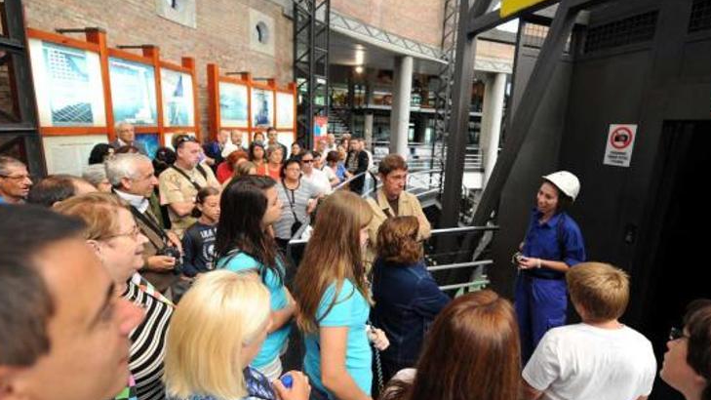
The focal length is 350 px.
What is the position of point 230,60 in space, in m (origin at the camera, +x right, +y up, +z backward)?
(-3.26, 3.68, -9.41)

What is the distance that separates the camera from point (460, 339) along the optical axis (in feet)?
3.29

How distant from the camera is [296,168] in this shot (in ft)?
13.2

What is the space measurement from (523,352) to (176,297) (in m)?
2.67

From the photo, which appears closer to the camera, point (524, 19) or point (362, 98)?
point (524, 19)

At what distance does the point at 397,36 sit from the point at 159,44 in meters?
9.95

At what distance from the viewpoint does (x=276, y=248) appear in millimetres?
1905

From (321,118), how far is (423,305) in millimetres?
10700

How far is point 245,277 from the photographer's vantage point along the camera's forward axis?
46.4 inches

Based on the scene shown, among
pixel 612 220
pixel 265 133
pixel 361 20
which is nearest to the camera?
pixel 612 220

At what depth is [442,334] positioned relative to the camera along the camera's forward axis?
1047mm

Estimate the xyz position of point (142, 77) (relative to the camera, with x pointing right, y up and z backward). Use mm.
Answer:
(-3596, 2094, -6171)

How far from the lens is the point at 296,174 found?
404cm

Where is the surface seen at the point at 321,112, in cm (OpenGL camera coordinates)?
(-121, 321, -1294)

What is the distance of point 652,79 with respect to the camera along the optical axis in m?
2.54

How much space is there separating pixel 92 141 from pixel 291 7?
7996mm

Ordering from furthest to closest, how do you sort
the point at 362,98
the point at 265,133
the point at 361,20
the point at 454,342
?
1. the point at 362,98
2. the point at 361,20
3. the point at 265,133
4. the point at 454,342

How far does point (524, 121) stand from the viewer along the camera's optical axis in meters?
2.62

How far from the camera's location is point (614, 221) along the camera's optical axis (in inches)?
114

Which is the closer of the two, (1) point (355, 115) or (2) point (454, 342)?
(2) point (454, 342)

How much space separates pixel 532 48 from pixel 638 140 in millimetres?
1308

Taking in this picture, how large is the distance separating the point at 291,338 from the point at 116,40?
649 cm

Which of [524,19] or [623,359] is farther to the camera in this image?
[524,19]
